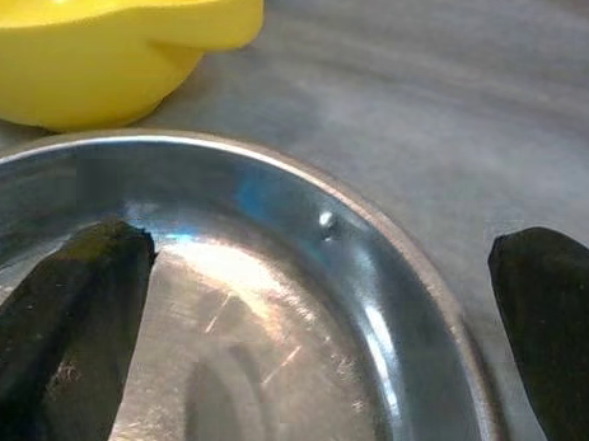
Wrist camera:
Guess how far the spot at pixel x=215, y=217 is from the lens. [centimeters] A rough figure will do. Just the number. 14
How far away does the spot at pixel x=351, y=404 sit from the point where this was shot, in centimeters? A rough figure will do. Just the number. 12
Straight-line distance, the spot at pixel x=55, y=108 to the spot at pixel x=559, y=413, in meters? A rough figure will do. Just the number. 0.15
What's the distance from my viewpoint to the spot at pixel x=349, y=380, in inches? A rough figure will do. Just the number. 5
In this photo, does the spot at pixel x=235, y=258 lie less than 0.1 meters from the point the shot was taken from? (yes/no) no
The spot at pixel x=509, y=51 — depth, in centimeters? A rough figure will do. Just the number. 22
